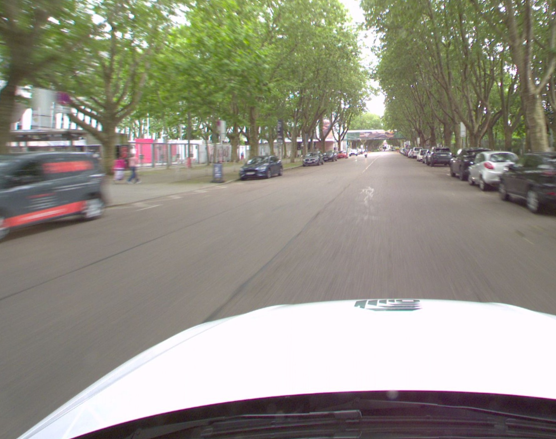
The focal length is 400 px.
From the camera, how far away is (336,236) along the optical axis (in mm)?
7399

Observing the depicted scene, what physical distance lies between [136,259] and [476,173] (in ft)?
41.1

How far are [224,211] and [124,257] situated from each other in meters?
4.54

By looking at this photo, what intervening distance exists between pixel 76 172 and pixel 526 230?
418 inches

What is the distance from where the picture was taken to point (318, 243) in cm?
686

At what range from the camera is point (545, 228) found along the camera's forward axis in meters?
6.98

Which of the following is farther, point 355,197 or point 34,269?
point 355,197

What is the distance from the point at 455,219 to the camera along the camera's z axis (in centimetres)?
827

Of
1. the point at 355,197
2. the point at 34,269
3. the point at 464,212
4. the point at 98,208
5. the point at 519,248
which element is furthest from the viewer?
the point at 355,197

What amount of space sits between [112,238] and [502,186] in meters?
10.2

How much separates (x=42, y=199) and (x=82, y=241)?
211 cm

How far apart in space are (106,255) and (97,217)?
478cm

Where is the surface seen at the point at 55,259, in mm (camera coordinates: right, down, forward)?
(-3315, 516, 7573)

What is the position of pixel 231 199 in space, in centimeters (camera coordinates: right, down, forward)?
(-147, -75, 1478)

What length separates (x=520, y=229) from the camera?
23.1 ft

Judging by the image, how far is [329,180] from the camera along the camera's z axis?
20250 millimetres

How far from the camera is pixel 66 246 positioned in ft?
28.3

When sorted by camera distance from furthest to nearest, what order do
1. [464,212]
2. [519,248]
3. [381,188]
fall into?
1. [381,188]
2. [464,212]
3. [519,248]

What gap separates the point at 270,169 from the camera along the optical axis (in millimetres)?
26167

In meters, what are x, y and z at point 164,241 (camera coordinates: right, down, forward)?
(-1.97, 0.33, 8.34)

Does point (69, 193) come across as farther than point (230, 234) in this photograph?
Yes

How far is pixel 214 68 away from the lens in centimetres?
2782
